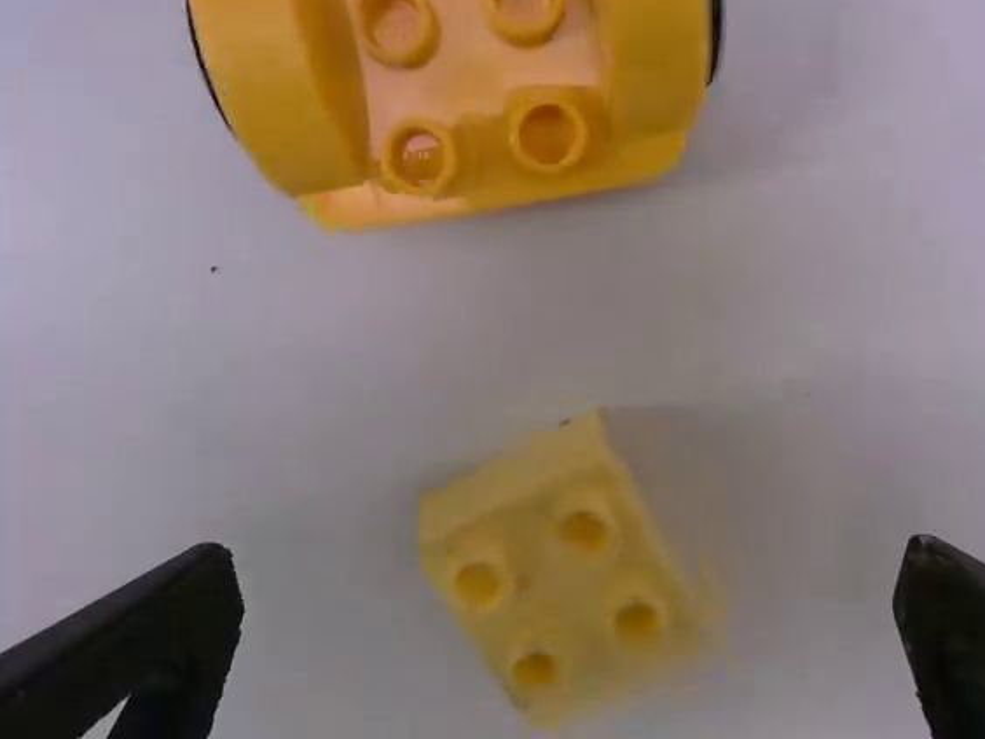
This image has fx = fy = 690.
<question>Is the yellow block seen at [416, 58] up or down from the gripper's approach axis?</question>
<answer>up</answer>
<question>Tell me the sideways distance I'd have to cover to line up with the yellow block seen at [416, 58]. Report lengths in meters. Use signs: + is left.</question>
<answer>+0.018</answer>
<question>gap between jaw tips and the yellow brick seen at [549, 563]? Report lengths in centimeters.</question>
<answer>0.5</answer>
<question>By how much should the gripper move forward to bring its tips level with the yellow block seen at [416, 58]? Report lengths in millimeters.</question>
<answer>17</answer>
